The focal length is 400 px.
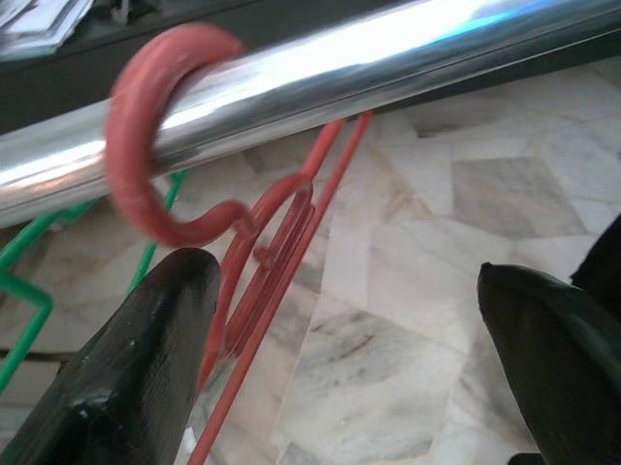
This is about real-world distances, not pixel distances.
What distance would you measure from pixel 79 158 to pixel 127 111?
20 millimetres

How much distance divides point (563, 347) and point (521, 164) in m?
1.09

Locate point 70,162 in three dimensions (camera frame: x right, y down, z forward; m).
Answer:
(-0.057, -0.016, 0.093)

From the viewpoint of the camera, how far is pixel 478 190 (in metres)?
1.01

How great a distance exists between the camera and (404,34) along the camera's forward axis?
0.303 ft

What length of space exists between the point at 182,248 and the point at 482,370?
2.822 ft

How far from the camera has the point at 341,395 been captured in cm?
85.2

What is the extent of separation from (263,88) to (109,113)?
0.03 m

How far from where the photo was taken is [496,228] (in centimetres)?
94.9

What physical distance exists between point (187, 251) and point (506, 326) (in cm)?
7.1

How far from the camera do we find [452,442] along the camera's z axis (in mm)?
757

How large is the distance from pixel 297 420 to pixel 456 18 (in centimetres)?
89.0

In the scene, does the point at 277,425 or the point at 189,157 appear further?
the point at 277,425

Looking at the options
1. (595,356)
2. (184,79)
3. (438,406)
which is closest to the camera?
(595,356)

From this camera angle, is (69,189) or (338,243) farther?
(338,243)

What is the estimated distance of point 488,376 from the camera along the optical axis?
0.80 meters

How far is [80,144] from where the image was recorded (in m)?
0.09

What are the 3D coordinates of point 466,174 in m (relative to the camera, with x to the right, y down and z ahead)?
(0.409, -0.148, 1.047)

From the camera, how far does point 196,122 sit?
0.09 meters

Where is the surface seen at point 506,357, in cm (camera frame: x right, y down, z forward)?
(4.4, 2.9, 8.9)

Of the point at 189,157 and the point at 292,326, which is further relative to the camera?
the point at 292,326

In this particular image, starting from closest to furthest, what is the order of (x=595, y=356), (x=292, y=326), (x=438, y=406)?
1. (x=595, y=356)
2. (x=438, y=406)
3. (x=292, y=326)

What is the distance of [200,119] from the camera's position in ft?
0.29
